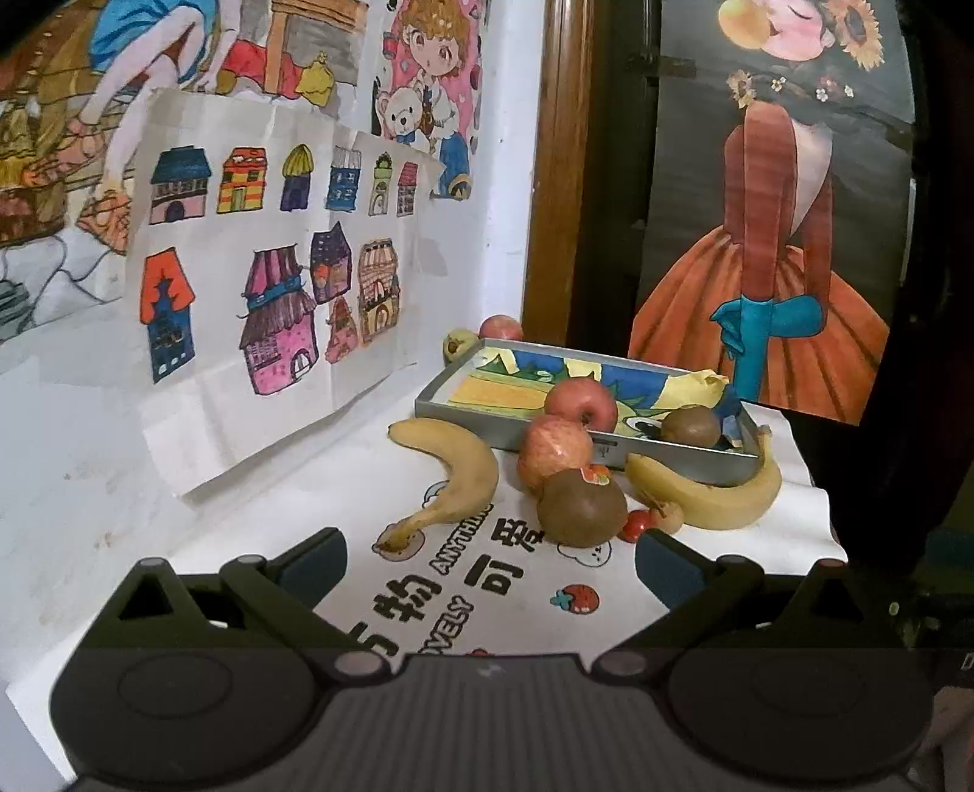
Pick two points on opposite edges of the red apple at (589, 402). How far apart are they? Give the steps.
True size ≈ 6.7 cm
Edges: (550, 390), (618, 412)
Size in pixels = √((618 − 550)² + (412 − 390)²) = 71 px
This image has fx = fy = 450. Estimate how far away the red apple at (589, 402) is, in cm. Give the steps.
Distance from the camera = focal length × true size / size in pixels = 450 × 6.7 / 71 = 42.5 cm
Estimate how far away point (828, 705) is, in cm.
3.6
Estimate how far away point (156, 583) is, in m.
0.07
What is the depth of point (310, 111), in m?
0.28
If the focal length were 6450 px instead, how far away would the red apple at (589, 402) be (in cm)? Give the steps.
Distance from the camera = focal length × true size / size in pixels = 6450 × 6.7 / 71 = 608.7 cm
